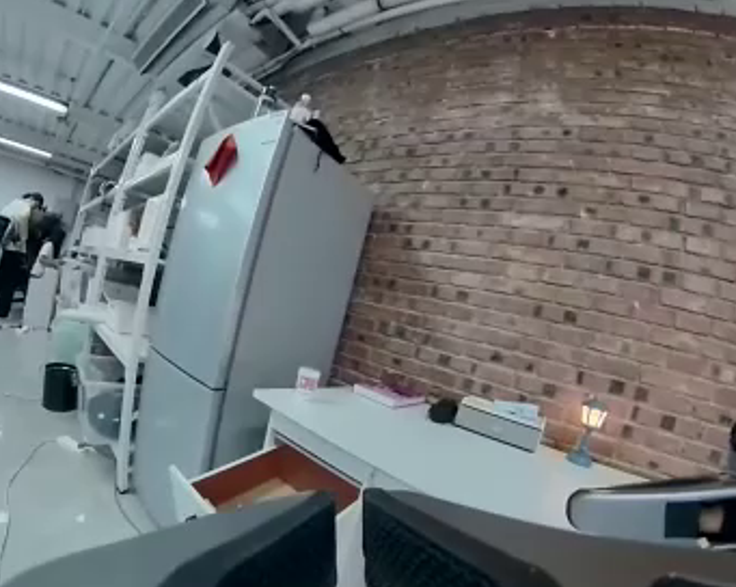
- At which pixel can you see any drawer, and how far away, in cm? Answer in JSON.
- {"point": [251, 480], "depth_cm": 70.3}
